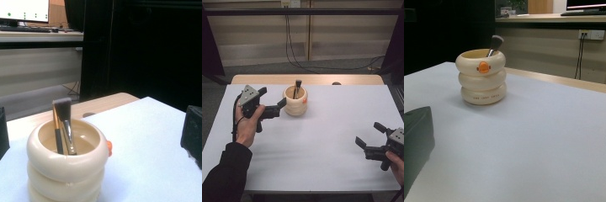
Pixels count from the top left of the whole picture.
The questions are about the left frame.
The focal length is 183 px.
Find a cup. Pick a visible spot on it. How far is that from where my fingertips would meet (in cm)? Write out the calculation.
Where the fingertips would meet: at (91, 113), depth ≈ 11.4 cm
Cup: at (67, 164), depth ≈ 19.0 cm
Ahead = object depth - fingertip depth = 19.0 - 11.4 = 7.6 cm
Right of the fingertips ≈ -1.8 cm
Down from the fingertips ≈ 5.9 cm
Straight-line distance = sqrt(ahead^2 + right^2 + down^2) = sqrt(7.6^2 + (-1.8)^2 + 5.9^2) = 9.8 cm
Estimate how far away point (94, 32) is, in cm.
133.3
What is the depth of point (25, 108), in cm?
182.1
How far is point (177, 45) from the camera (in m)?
1.12
